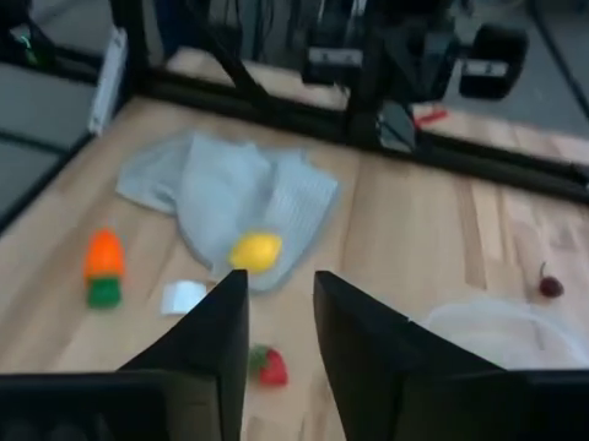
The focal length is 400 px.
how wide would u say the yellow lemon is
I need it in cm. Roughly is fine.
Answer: It measures about 5 cm.
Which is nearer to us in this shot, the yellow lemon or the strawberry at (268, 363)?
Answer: The strawberry is nearer.
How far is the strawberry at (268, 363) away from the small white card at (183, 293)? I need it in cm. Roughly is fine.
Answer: About 11 cm, straight-line.
